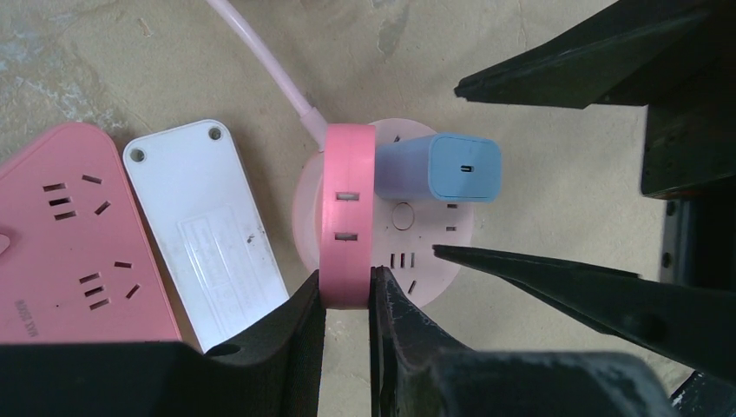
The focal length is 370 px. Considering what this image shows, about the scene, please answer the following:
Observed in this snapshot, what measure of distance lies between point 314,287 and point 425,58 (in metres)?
0.17

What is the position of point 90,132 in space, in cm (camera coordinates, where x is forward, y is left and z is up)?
(16.9, 13.0, 3.6)

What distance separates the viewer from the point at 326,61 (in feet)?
0.71

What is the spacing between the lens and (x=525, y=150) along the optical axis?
0.26 metres

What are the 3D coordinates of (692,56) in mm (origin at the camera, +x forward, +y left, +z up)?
(115, -100, 48)

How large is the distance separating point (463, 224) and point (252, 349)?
6.29 inches

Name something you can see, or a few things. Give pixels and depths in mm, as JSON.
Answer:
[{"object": "white rectangular strip", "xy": [204, 230], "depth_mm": 183}, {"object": "pink blocky adapter", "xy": [347, 208], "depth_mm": 118}, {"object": "pink triangular power strip", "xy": [69, 234], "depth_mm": 159}]

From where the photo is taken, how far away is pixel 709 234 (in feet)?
0.43

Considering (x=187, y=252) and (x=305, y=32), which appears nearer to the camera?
(x=187, y=252)

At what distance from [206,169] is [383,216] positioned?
0.293 ft

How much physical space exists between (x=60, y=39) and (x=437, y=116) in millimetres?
206

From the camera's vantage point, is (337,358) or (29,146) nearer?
(29,146)

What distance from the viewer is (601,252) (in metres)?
0.28

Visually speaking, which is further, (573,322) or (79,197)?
(573,322)

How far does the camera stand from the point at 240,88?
0.21 meters

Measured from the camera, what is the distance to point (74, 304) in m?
0.16

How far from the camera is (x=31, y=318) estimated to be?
0.487 ft

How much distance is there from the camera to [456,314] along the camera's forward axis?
10.11 inches
